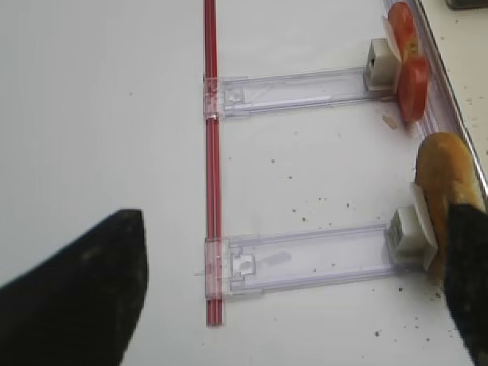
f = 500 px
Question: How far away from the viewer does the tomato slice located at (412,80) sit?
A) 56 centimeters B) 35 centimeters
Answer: B) 35 centimeters

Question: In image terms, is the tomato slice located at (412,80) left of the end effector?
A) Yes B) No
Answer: B) No

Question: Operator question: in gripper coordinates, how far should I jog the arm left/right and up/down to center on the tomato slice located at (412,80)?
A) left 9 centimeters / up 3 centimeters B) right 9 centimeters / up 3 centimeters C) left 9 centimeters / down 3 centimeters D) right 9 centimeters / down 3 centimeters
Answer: D) right 9 centimeters / down 3 centimeters

